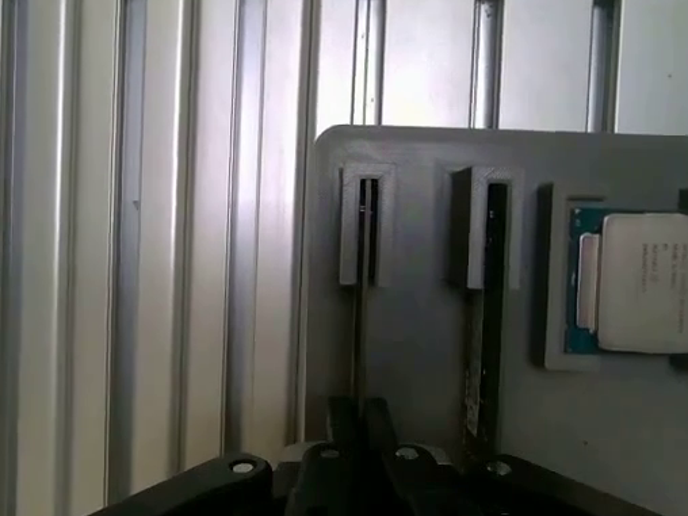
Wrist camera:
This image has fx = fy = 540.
Depth check: which is nearer the camera, the grey holder at column 412, row 352 or the ram at column 366, row 236? -> The ram.
